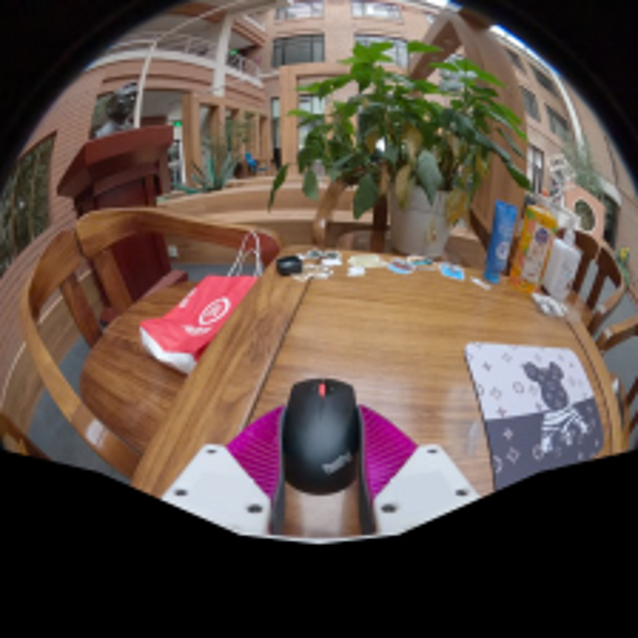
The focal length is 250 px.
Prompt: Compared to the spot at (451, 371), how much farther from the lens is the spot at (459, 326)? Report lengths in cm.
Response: 5.9 centimeters

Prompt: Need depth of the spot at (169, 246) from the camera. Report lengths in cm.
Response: 169.9 centimeters

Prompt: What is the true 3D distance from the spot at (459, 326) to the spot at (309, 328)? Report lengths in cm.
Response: 19.9 centimeters

